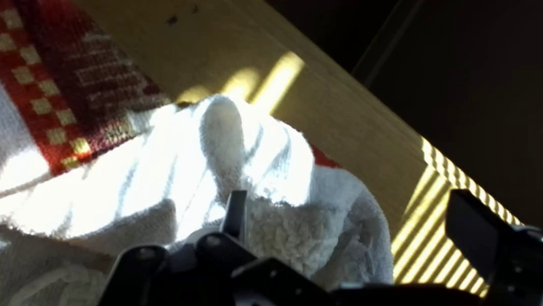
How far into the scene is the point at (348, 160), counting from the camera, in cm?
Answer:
22.7 cm
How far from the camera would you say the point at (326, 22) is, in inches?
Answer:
39.7 in
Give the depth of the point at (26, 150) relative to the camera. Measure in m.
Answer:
0.157 m
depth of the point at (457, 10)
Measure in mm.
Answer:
817 mm
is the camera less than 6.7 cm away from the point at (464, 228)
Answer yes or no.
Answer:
No
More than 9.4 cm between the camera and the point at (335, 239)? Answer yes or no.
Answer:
Yes
